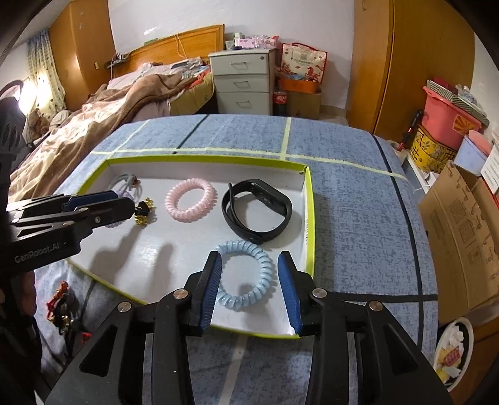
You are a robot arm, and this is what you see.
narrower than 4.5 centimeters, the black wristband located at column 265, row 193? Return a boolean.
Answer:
False
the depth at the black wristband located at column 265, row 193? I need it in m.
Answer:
Approx. 0.173 meters
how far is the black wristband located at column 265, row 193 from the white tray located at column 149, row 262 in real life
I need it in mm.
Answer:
Approx. 123 millimeters
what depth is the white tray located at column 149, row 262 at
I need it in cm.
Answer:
Approx. 15.1 centimeters
